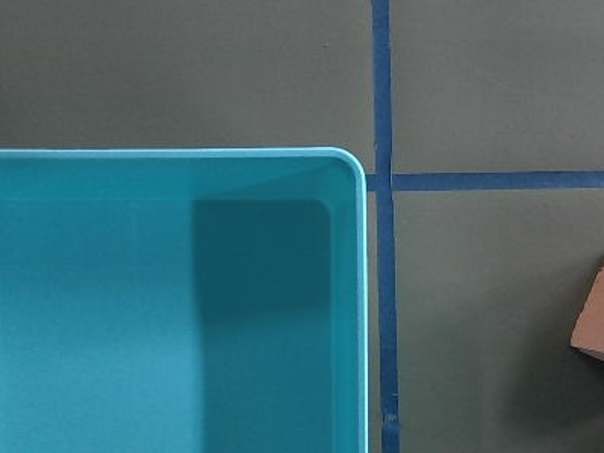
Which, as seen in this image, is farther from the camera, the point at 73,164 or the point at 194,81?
the point at 194,81

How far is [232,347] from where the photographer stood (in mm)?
396

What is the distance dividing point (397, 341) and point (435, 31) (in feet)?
0.591

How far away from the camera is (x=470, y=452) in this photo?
0.393 meters

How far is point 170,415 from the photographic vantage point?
394 mm

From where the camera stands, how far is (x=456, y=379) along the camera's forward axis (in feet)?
1.299

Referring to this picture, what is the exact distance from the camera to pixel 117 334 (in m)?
0.397

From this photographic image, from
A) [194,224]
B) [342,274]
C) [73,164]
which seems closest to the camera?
[73,164]

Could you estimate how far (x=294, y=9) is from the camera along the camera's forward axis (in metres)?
0.412

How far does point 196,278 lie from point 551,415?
0.715ft

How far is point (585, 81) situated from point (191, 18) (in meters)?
0.230

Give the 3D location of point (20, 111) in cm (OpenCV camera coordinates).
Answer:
(-15.9, -6.5, 40.8)

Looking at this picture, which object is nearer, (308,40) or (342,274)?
(342,274)

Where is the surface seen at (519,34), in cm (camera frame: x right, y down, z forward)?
(12.6, -11.1, 41.0)

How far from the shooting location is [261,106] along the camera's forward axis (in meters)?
0.408

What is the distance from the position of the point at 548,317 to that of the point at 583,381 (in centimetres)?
4.2

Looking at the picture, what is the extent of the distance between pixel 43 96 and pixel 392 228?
0.695 ft

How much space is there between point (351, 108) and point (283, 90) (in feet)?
0.132

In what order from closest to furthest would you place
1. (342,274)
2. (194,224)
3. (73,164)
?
(73,164)
(342,274)
(194,224)

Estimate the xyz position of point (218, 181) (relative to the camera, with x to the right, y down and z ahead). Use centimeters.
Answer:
(-4.1, -2.2, 35.4)

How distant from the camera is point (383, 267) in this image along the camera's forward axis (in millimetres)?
401

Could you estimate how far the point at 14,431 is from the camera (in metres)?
0.393
